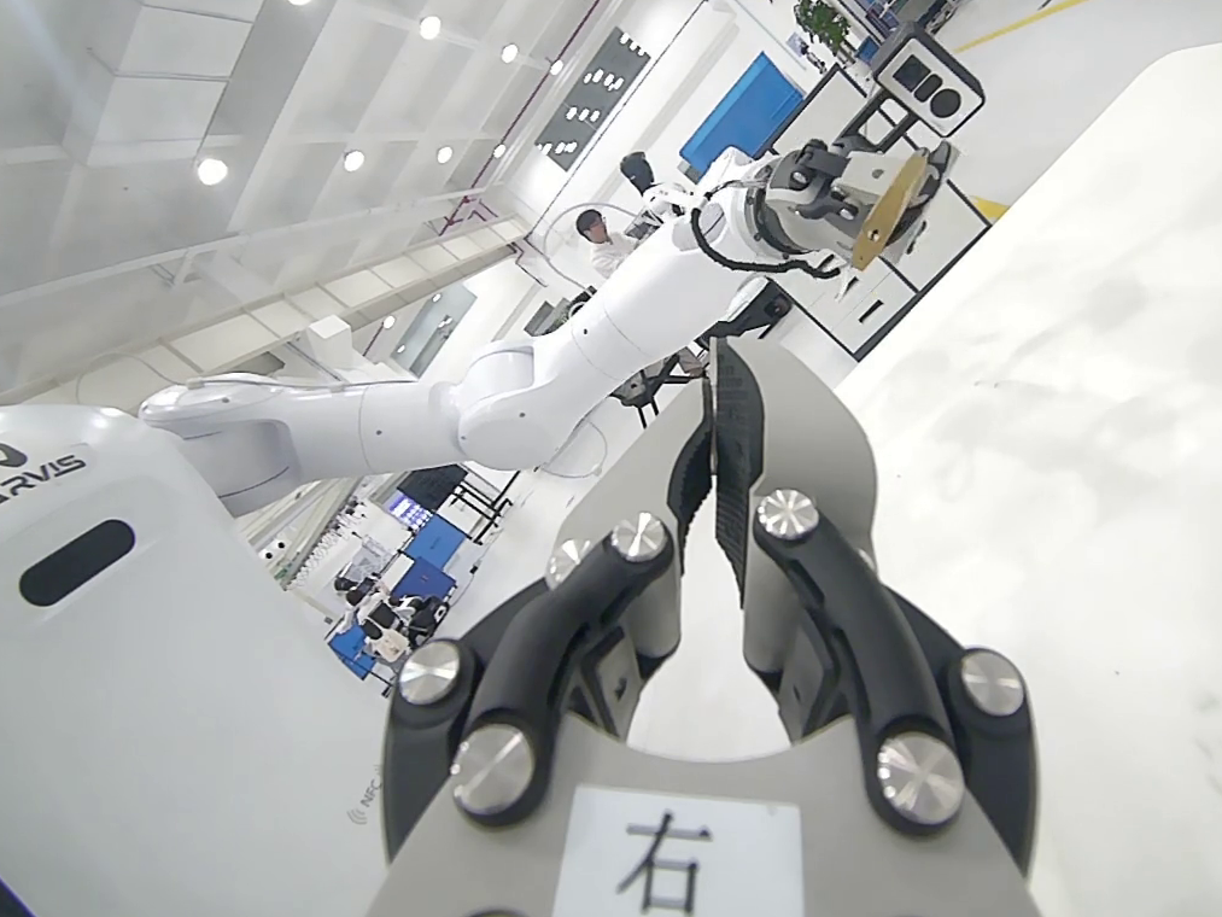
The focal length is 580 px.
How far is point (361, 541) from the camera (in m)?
4.582
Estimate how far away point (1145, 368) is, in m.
0.333
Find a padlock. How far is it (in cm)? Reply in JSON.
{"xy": [886, 212], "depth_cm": 26.7}
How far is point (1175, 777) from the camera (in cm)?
19.7
